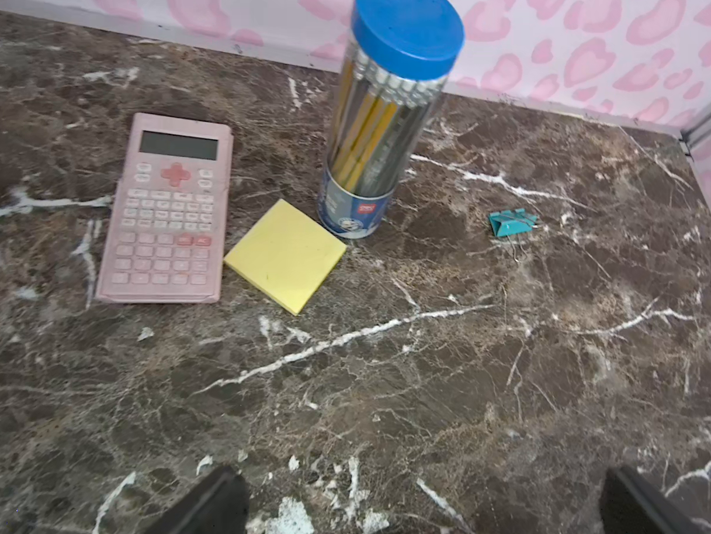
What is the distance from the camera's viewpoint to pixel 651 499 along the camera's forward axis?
73mm

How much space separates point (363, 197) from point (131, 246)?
181 millimetres

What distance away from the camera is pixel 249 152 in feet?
1.350

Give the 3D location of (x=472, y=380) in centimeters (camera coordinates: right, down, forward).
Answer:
(11.3, 10.1, 36.2)

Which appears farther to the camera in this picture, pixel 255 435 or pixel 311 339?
pixel 311 339

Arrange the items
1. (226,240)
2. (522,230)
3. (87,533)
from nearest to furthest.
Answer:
(87,533)
(226,240)
(522,230)

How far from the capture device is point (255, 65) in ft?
1.500

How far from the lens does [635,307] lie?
431 millimetres

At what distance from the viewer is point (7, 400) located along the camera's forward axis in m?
0.305

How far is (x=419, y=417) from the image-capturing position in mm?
342

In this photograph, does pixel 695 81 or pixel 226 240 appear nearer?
pixel 226 240

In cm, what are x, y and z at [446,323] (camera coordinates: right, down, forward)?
(9.1, 5.3, 37.9)

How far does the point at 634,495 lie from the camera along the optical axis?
0.253 feet

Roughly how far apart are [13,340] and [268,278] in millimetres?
169

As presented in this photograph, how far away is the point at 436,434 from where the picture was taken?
33.8 centimetres

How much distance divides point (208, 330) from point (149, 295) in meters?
0.048

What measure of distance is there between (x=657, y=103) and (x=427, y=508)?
2.219 feet

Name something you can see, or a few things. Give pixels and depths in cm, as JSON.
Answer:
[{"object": "pencil tube", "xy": [385, 115], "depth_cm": 25.3}, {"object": "pink calculator", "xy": [167, 210], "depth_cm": 35.6}]
